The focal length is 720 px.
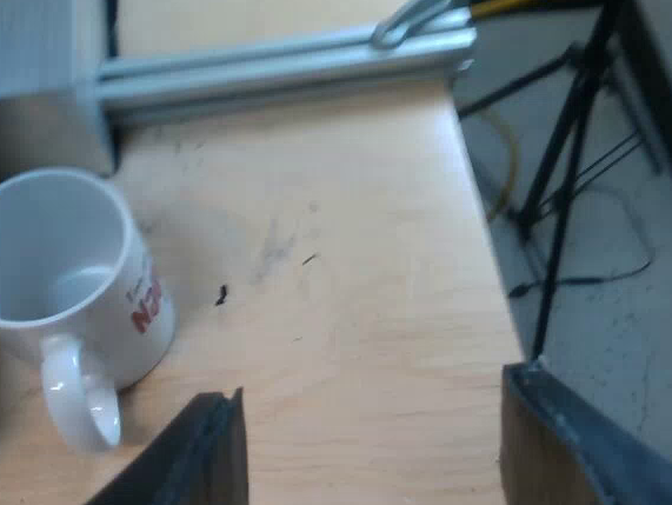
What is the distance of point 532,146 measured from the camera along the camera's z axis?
1420 millimetres

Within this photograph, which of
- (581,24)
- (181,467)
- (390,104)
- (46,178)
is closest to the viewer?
(181,467)

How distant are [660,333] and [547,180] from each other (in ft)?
1.087

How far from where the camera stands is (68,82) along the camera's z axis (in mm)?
393

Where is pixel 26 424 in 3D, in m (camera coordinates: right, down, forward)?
(-0.165, 0.092, 0.388)

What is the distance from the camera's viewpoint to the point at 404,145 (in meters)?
0.470

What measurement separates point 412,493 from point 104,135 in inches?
10.85

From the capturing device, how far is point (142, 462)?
0.316 feet

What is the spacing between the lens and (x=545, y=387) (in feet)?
0.363

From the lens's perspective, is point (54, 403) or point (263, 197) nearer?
point (54, 403)

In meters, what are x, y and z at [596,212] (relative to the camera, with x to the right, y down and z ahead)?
(0.476, -0.073, 1.315)

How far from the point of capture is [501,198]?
1.348 m

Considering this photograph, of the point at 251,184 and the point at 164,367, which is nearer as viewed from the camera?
the point at 164,367

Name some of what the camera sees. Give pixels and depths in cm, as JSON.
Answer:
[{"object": "wooden table", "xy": [340, 280], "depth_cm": 42.5}, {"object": "white mug", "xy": [60, 286], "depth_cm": 40.8}]

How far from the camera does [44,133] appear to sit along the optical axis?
1.367 feet

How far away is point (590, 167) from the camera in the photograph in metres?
1.345

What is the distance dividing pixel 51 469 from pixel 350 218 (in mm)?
217

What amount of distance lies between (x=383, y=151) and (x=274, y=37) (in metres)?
0.122
